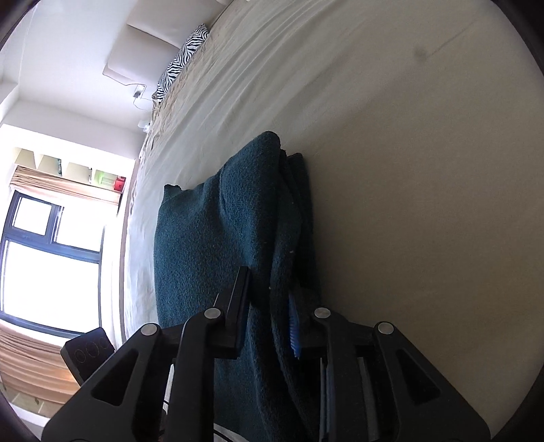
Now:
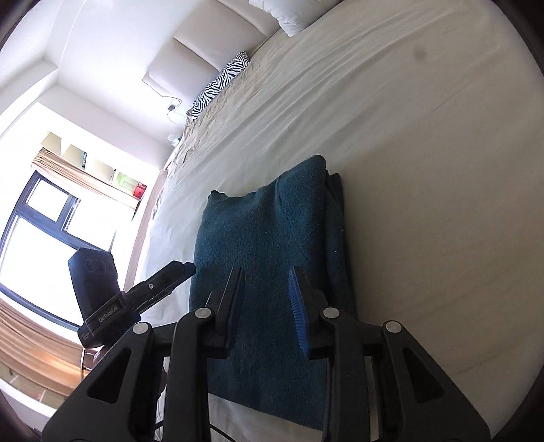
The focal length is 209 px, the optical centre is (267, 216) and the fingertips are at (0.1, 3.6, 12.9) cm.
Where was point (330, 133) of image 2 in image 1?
[287, 98]
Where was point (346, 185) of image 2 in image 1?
[311, 168]
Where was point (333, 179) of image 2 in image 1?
[291, 161]
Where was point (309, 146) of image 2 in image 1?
[263, 118]
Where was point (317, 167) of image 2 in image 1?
[265, 150]
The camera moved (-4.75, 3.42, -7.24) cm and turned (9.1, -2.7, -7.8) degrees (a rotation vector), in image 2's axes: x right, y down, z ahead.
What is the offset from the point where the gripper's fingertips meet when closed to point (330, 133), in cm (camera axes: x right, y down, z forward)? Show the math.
Match in image 1: (287, 98)
Lens distortion: too large to triangulate
Estimated depth ≈ 30.5 cm
Right of the camera ≈ 10.0 cm
Down from the camera ≈ -13.3 cm
From the fingertips = (right, down, depth) - fingertips = (10.0, -13.3, 30.5) - (0.1, 3.6, 12.9) = (9.9, -16.9, 17.6) cm
Between the fingers? no
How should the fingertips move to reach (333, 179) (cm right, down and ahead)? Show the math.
Match in image 1: (291, 161)
Lens distortion: too large to triangulate
Estimated depth ≈ 24.3 cm
Right of the camera ≈ 8.0 cm
Down from the camera ≈ -4.5 cm
From the fingertips = (right, down, depth) - fingertips = (8.0, -4.5, 24.3) - (0.1, 3.6, 12.9) = (7.9, -8.1, 11.4) cm
Between the fingers? no
